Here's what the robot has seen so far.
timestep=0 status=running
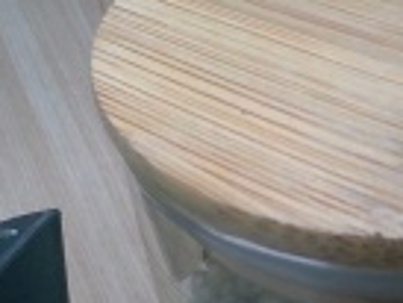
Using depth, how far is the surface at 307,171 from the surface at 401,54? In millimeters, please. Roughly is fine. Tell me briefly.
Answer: They're about 30 mm apart.
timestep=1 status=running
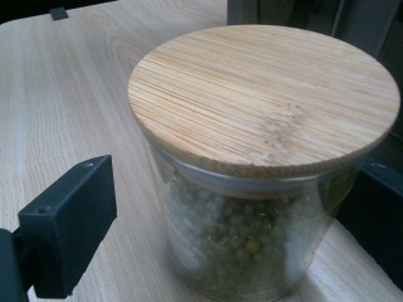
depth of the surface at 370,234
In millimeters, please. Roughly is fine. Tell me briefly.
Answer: 82 mm, roughly.
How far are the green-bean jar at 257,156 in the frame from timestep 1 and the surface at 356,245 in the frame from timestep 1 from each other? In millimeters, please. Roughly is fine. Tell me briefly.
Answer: My estimate is 132 mm.
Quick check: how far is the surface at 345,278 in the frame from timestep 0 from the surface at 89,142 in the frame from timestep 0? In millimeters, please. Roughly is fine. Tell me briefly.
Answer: 194 mm
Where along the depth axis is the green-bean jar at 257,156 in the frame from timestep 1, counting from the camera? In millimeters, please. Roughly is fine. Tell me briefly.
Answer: 75 mm.
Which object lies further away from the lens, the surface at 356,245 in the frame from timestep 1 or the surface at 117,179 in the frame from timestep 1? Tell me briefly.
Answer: Probably the surface at 117,179 in the frame from timestep 1.
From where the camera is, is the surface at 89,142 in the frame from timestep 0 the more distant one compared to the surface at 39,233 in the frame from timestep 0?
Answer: Yep.
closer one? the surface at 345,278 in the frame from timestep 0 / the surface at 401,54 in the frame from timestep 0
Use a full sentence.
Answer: That would be the surface at 345,278 in the frame from timestep 0.
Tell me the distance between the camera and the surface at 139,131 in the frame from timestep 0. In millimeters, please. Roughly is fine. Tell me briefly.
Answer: Close to 91 mm.
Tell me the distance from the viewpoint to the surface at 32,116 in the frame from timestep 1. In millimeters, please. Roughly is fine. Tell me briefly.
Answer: Estimated at 267 mm.
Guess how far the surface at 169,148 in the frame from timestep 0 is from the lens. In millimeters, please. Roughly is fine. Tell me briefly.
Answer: Estimated at 87 mm.
